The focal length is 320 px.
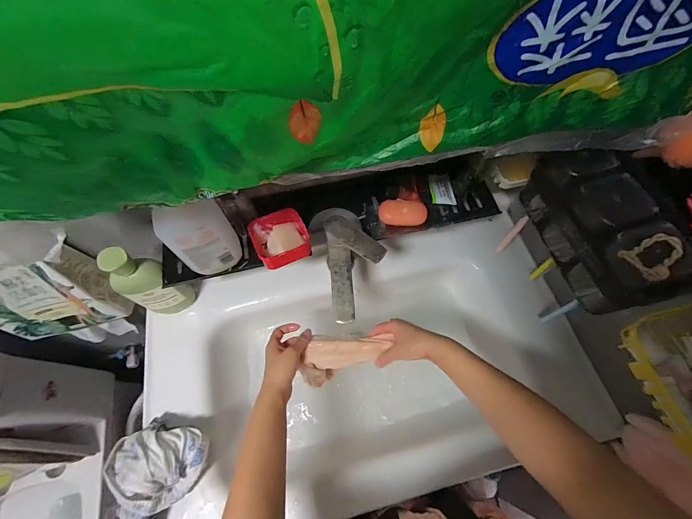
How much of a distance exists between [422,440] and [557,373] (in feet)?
0.936

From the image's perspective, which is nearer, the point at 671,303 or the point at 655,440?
the point at 671,303

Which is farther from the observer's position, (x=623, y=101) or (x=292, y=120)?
(x=623, y=101)

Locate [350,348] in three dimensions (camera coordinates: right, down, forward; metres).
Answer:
(0.008, 0.147, 0.525)

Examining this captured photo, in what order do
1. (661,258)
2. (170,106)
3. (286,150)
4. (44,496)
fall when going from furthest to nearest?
(44,496) → (661,258) → (286,150) → (170,106)

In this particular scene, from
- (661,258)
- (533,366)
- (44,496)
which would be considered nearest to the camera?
(661,258)

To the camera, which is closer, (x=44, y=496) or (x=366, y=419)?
(x=366, y=419)

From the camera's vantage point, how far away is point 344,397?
66.3 centimetres

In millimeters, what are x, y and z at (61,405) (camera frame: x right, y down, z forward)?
(-724, 372, 803)

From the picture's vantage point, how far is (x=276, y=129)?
22.3 centimetres

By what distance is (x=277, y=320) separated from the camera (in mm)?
730

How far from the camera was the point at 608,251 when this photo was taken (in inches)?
14.35

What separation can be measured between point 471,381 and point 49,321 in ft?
2.445

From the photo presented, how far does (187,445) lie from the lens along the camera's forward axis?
49.4 cm

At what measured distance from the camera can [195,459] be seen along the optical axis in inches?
19.32

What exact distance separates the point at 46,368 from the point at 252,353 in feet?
1.829

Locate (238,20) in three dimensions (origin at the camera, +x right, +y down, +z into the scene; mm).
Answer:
(-51, -113, 149)

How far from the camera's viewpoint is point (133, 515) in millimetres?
470

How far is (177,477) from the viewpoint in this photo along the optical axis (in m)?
0.475

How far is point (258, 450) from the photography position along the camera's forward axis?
396 mm

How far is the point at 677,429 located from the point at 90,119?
1.945 feet

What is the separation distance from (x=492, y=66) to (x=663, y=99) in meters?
0.162

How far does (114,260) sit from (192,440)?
0.305 m
